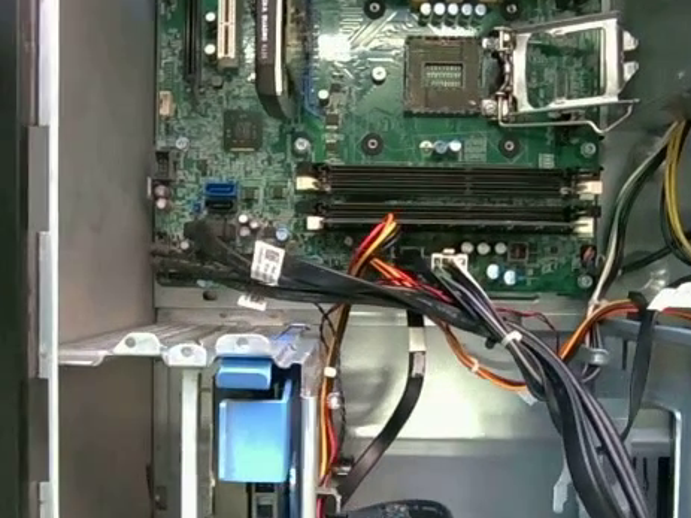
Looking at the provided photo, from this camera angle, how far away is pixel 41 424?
0.577ft

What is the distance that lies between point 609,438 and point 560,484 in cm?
5.3

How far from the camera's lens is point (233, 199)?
324 millimetres

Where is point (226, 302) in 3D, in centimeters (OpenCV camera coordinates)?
(-6.8, 2.5, 33.7)

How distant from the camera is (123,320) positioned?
0.944ft

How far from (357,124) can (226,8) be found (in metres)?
0.092

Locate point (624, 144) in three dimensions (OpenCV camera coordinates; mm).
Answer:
(157, -65, 336)

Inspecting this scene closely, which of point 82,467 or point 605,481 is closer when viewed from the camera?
point 605,481

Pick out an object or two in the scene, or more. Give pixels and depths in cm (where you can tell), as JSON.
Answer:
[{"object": "cage", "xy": [169, 351], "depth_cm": 18.5}, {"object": "flat black disk wire", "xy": [414, 375]}]

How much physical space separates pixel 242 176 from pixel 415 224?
9.9 cm

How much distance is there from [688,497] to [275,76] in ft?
0.799

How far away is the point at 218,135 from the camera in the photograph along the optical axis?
12.98 inches

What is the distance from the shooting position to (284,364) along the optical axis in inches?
7.49

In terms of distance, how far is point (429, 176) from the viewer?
1.053ft

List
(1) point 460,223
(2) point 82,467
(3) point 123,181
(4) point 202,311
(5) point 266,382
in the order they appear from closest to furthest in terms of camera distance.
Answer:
(5) point 266,382 < (2) point 82,467 < (3) point 123,181 < (1) point 460,223 < (4) point 202,311

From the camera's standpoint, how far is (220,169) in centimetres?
32.9

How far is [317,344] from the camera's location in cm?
25.4

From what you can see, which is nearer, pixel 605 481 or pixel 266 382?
pixel 266 382
